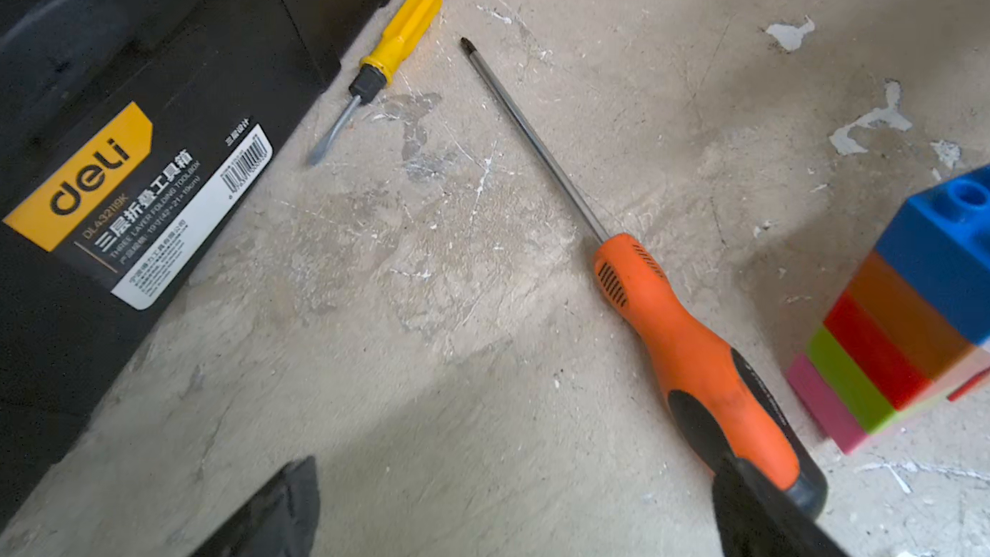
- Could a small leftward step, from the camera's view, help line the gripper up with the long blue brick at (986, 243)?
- No.
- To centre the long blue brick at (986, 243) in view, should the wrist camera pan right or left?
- Right.
